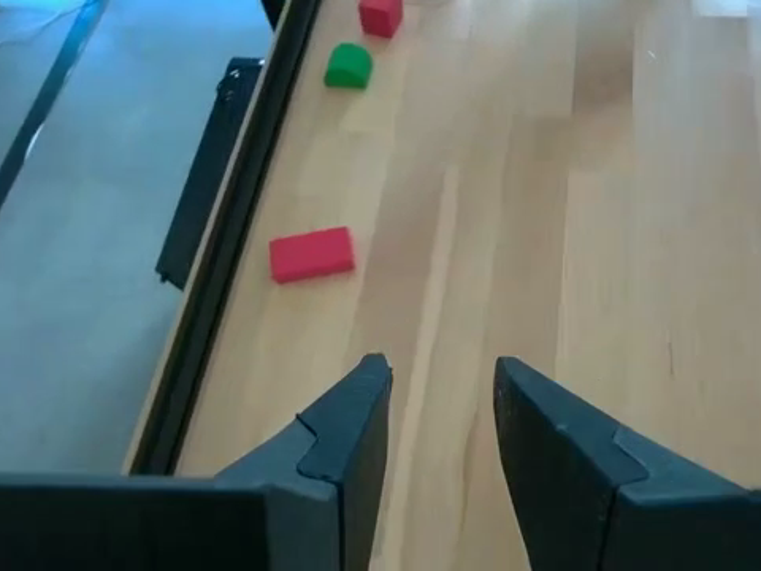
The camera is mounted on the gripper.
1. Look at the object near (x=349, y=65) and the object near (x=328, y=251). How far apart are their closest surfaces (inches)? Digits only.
5.7
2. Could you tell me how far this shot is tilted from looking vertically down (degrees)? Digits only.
24
